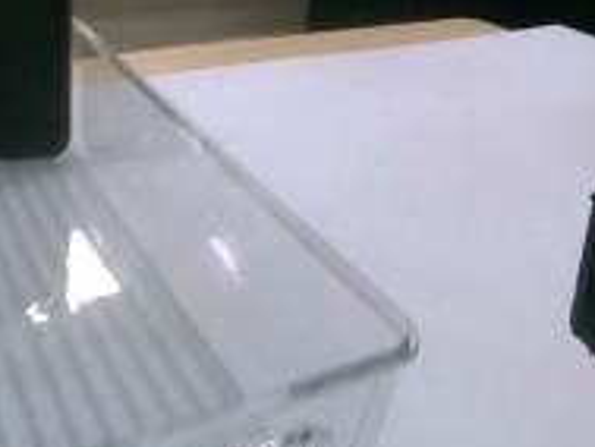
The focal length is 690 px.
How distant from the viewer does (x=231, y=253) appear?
224 mm

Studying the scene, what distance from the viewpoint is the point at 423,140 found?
442mm

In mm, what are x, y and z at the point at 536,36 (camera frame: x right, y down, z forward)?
(224, -179, 680)

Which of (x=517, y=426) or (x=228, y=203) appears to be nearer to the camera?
(x=228, y=203)

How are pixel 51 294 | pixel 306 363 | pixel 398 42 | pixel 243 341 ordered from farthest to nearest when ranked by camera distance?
pixel 398 42, pixel 51 294, pixel 243 341, pixel 306 363

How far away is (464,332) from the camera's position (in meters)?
0.28

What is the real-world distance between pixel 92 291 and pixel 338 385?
152 mm

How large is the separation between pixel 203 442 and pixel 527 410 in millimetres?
157

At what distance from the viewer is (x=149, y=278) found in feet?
0.91

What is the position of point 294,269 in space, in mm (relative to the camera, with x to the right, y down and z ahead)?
(-2, 12, 192)

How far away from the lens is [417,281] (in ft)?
1.01

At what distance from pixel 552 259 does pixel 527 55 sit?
13.15 inches

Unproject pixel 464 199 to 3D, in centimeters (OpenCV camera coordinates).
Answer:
(8.7, -1.3, 38.2)

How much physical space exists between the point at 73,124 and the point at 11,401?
0.17m

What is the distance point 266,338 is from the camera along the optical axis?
216 millimetres

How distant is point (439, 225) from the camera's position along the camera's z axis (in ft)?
1.16

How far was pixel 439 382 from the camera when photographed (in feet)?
0.85

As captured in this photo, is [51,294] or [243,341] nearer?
[243,341]

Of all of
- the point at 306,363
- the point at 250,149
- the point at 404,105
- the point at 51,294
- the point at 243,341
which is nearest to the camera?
the point at 306,363

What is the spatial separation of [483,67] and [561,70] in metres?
0.07

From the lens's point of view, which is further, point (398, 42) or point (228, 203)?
point (398, 42)

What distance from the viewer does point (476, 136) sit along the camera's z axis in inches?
18.03

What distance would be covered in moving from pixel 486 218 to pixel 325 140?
0.11 m
